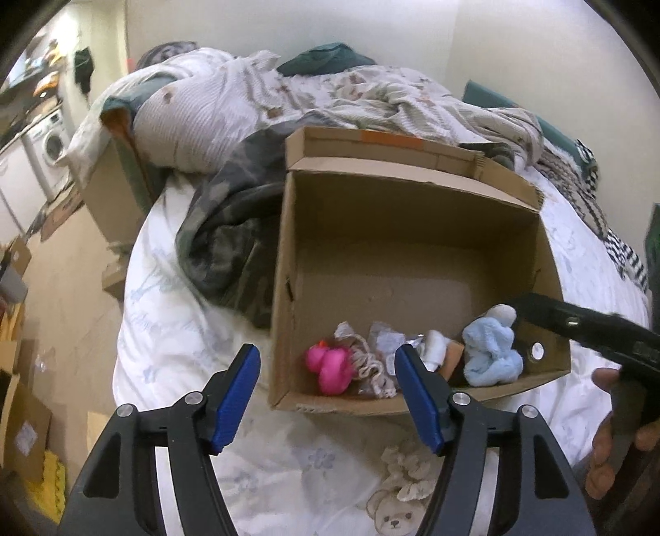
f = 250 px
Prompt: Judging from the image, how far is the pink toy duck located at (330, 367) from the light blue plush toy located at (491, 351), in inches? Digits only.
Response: 6.1

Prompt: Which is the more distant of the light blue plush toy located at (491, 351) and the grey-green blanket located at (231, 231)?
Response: grey-green blanket

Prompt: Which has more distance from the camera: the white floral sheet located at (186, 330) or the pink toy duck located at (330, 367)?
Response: white floral sheet

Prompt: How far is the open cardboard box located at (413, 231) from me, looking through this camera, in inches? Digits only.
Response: 11.0

